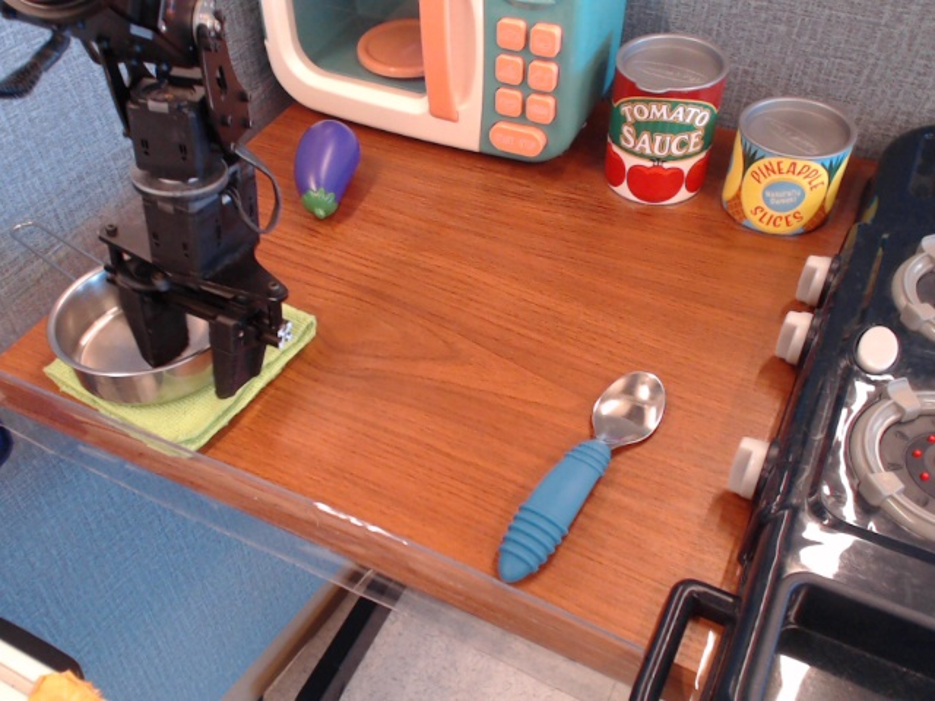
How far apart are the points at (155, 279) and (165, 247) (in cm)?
3.6
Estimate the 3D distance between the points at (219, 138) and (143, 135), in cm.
3.0
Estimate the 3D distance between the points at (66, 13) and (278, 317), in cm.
16.5
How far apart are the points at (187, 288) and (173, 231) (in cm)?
4.1
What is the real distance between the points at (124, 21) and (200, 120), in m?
0.067
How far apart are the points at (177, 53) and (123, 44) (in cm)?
1.8
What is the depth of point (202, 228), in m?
0.385
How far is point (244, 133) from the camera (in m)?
0.391
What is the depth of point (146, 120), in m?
0.356
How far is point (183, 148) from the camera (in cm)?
36.1
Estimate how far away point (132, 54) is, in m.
0.331
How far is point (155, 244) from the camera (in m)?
0.395
